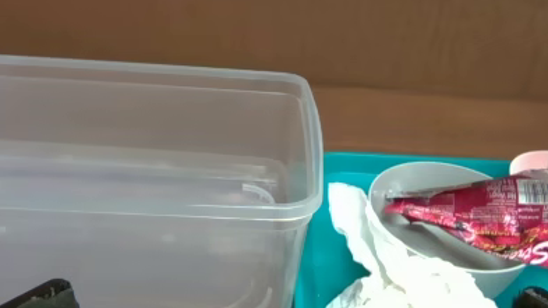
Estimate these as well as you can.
Input: Which side of the white tissue seen at (417, 297) do I put my fingers on to slide it farther from the gripper, left or right, in the camera view?
A. right
B. left
Output: B
Input: If the bowl seen at (427, 241) must end up exactly halfway across the photo, which way does it travel, left or right?
A. right
B. left
Output: B
